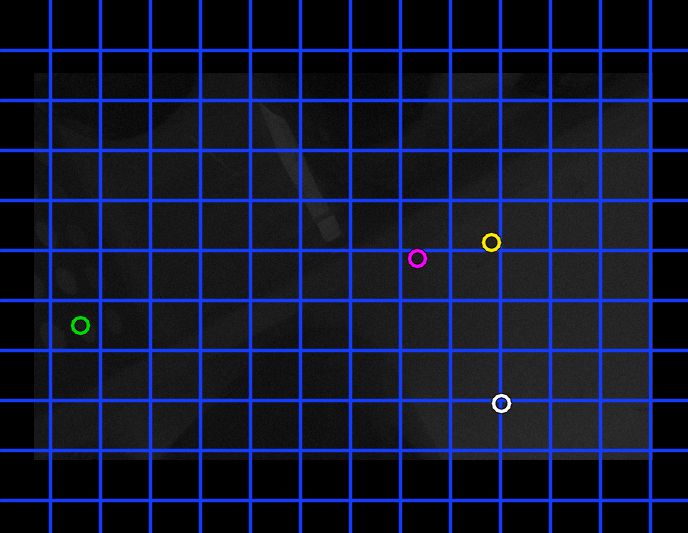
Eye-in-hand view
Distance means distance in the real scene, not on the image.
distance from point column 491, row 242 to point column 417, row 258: 1 in
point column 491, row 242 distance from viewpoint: 7 in
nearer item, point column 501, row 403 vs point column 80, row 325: point column 80, row 325
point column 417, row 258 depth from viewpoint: 7 in
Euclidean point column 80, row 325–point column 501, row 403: 6 in
